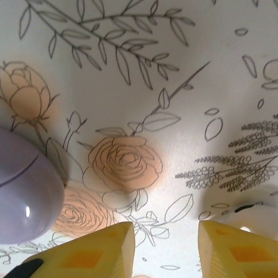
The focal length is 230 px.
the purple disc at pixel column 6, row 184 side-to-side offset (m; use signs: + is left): 0.05
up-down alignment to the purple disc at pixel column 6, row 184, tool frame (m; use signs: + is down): -0.03
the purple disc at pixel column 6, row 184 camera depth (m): 0.07
